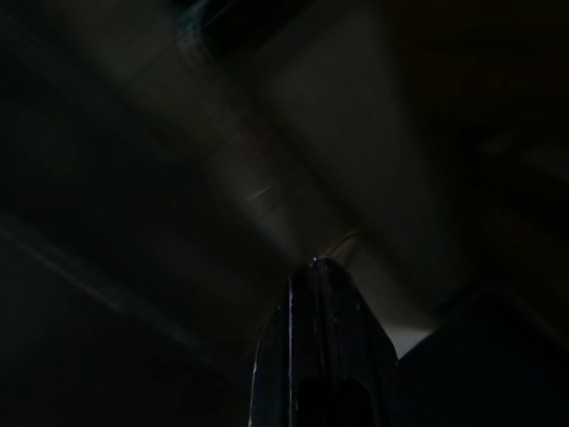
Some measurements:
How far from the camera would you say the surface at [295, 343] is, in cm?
7.6 centimetres
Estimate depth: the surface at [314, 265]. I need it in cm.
10.5 centimetres
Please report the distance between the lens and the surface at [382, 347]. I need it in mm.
76 millimetres
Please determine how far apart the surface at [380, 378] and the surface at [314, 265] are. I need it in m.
0.041 metres
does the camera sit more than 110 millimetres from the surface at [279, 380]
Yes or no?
no
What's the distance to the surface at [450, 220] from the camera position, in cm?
84.9 centimetres
